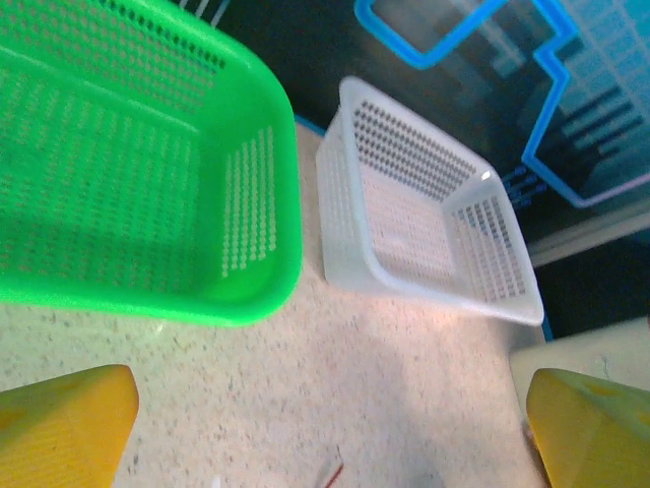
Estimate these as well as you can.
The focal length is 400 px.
Q: distance from camera to the spot at pixel (344, 149)? No need to be exact.
A: 398mm.
Q: Is there a white basket in this image? (Y/N)
A: Y.
Q: In this picture, how far from the camera is the green basket at (152, 153)? No need to be exact. It may not be in the frame, in which case answer "absent".
A: 367mm.
